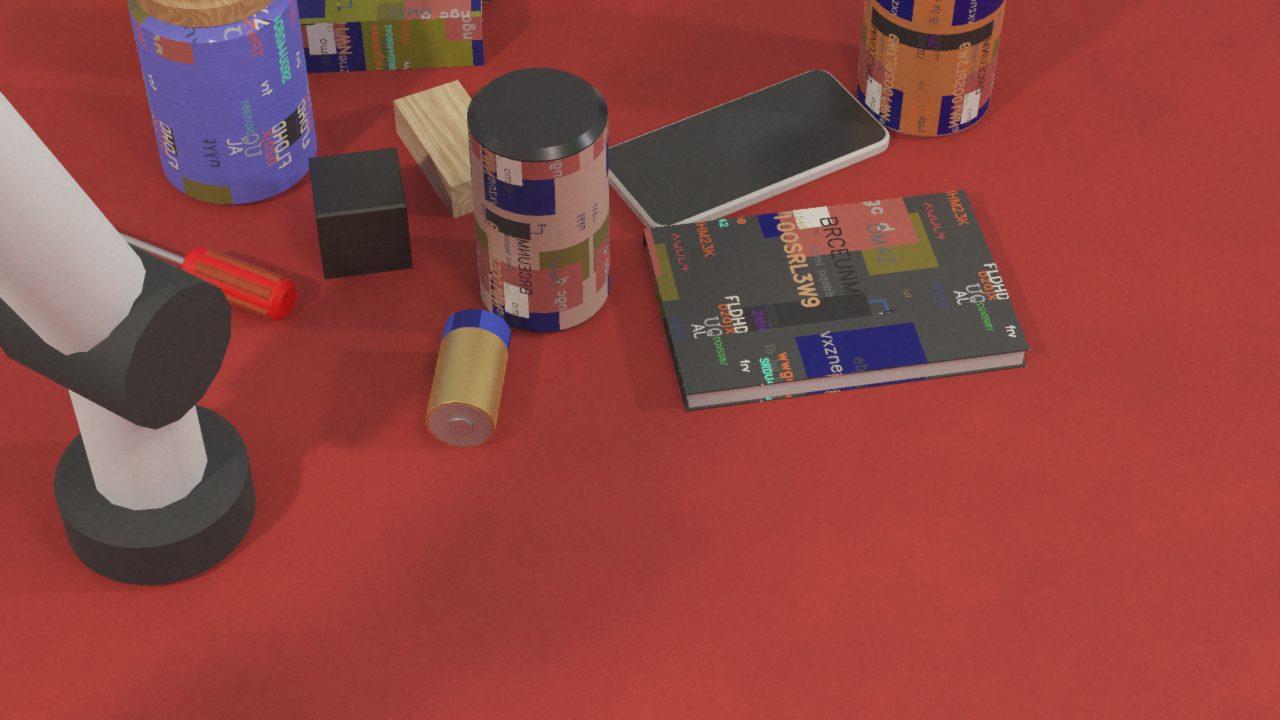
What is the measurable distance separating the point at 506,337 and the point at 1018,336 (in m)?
0.250

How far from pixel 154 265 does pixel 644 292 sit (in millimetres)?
291

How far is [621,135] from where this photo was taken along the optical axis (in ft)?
3.887

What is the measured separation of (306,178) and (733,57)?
25.2 centimetres

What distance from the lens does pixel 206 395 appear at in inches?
41.51

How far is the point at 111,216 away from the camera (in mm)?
1140

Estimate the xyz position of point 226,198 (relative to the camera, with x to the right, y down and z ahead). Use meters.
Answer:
(-0.216, -0.084, 1.135)

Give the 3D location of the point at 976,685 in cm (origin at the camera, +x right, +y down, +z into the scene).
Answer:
(14.6, 14.1, 94.1)

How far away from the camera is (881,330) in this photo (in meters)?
1.067

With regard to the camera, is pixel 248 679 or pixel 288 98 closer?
pixel 248 679

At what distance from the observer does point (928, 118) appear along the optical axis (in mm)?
1169

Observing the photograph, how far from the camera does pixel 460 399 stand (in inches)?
39.71

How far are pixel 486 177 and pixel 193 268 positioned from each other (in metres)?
0.172

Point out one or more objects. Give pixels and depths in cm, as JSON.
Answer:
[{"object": "book", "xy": [831, 300], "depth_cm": 108.1}, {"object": "battery", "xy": [468, 378], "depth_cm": 101.8}]

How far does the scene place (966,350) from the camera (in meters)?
1.058

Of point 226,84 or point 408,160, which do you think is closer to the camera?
point 226,84

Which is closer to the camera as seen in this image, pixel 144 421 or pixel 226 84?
pixel 144 421

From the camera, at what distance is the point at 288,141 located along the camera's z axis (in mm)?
1127
